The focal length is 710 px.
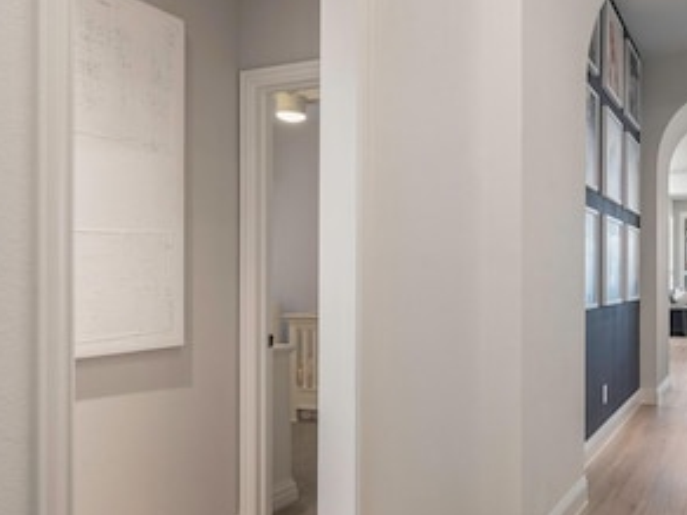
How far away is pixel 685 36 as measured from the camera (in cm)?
527

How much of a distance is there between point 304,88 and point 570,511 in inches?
84.9

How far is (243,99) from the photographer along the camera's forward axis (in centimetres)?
312

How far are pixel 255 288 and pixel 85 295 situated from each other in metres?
0.76

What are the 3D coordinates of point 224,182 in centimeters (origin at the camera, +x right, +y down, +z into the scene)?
(-47, -31, 305)

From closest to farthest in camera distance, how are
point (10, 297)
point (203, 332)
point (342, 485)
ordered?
point (10, 297) → point (342, 485) → point (203, 332)

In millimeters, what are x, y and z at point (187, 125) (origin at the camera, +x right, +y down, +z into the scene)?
(-582, -507, 2909)

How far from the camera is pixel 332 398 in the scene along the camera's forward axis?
1799 millimetres

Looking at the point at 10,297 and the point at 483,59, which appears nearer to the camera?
the point at 10,297

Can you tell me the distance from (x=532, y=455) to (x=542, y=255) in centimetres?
77

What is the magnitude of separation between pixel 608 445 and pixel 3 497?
4117 millimetres

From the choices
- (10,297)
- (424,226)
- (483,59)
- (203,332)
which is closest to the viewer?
(10,297)

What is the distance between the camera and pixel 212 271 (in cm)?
300

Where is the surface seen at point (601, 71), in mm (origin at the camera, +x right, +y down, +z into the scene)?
(1597, -1148, 4212)

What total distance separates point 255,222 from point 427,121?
1.16 m

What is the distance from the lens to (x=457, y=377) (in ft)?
7.58

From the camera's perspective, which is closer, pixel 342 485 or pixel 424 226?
pixel 342 485

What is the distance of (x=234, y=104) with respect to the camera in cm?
312

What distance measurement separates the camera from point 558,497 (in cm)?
289

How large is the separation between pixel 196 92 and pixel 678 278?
1548 cm

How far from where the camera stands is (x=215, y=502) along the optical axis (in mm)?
3001

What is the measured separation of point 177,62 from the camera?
2.85 m

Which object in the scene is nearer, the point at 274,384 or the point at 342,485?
the point at 342,485
